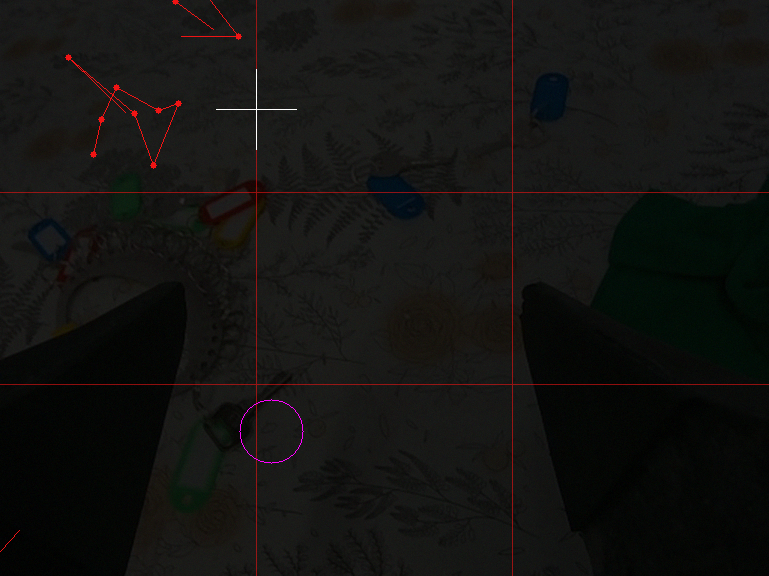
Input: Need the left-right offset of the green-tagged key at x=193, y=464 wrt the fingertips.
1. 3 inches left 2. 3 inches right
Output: 1
